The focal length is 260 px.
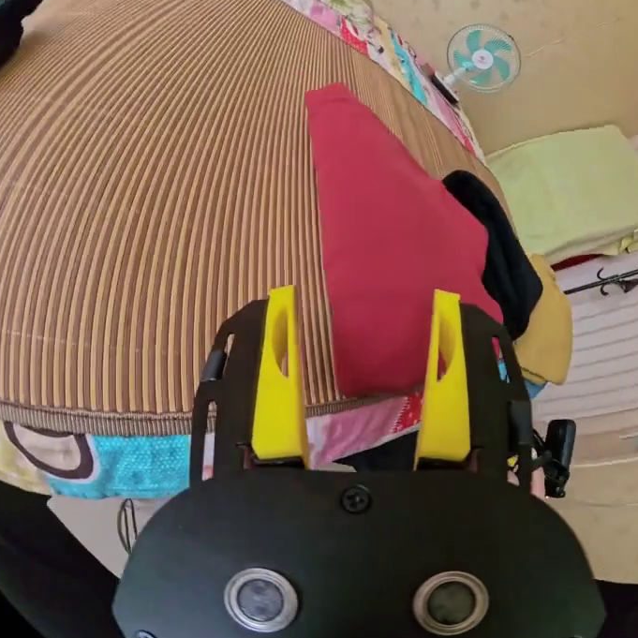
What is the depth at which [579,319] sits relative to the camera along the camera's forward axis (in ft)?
5.571

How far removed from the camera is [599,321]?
152.3 centimetres

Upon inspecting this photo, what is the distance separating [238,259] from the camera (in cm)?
25.2

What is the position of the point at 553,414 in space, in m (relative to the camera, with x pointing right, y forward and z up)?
(2.304, 1.888, -1.065)

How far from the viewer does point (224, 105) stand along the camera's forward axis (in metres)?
0.267

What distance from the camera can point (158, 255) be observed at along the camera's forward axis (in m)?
0.207

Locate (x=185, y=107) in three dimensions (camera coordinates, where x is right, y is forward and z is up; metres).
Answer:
(-0.176, 0.236, 0.244)

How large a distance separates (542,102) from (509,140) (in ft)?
1.653

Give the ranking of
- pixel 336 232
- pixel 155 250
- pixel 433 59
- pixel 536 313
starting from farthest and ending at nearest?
1. pixel 433 59
2. pixel 536 313
3. pixel 336 232
4. pixel 155 250

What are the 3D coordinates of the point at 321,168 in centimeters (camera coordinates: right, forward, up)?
(-0.3, 33.0, 20.8)

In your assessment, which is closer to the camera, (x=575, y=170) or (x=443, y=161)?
(x=443, y=161)

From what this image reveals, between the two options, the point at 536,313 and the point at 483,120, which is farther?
the point at 483,120

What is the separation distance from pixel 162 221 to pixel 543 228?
250.6 centimetres

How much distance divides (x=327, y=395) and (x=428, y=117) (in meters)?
1.027

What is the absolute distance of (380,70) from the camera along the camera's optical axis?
61.7cm

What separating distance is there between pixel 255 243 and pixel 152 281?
0.109 meters

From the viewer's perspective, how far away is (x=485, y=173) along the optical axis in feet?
3.281

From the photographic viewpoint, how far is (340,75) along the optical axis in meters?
0.454

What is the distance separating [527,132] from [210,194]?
9.015 feet

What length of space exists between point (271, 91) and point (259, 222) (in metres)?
0.256

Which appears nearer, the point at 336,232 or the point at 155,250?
the point at 155,250

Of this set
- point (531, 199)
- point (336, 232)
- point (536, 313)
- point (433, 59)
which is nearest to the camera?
point (336, 232)

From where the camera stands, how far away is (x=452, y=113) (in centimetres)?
103.9
